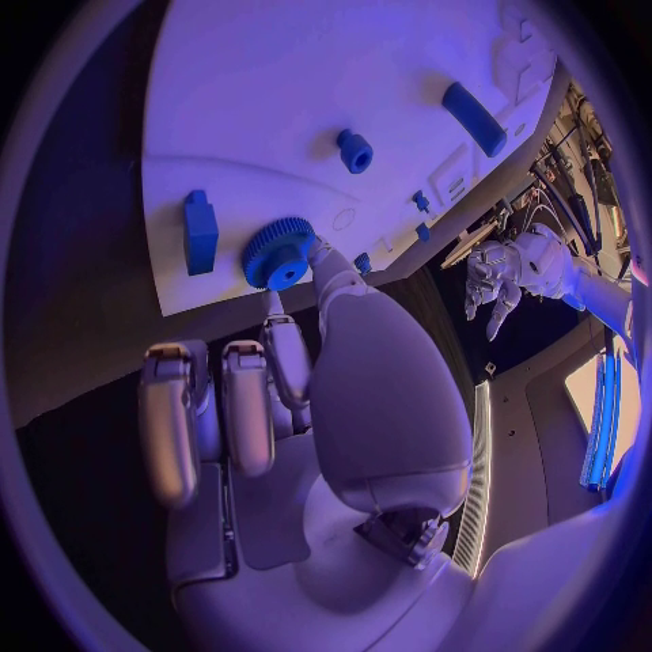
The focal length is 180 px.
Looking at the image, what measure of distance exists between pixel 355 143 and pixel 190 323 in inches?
7.61

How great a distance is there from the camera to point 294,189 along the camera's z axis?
9.8cm

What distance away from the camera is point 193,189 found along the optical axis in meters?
0.063

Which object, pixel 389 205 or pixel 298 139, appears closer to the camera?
pixel 298 139

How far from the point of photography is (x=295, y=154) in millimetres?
74

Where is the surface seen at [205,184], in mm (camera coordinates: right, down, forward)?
(-53, -52, 65)

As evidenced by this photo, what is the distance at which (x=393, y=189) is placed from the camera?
0.143 m

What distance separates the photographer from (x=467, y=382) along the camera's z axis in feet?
6.705

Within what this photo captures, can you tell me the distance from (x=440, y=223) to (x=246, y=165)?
15.58 inches

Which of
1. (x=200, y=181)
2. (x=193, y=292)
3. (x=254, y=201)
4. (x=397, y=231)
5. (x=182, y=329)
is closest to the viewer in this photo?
(x=200, y=181)

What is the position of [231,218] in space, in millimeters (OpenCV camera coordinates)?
(-51, -49, 90)

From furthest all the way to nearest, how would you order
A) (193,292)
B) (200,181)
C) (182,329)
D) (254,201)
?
(182,329) > (193,292) > (254,201) > (200,181)

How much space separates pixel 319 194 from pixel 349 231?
0.233 ft

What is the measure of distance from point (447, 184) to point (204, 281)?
0.262 metres

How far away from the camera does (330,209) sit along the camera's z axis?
13.1 centimetres

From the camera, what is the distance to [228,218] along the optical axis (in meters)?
0.089

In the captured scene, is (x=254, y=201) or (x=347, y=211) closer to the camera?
(x=254, y=201)

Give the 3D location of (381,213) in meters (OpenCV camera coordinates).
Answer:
(0.063, -0.094, 0.172)

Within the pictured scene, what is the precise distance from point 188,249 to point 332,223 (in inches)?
4.65

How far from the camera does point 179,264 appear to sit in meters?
0.093

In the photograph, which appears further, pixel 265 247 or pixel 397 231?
pixel 397 231

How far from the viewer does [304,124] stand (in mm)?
61

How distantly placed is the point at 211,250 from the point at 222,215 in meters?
0.030
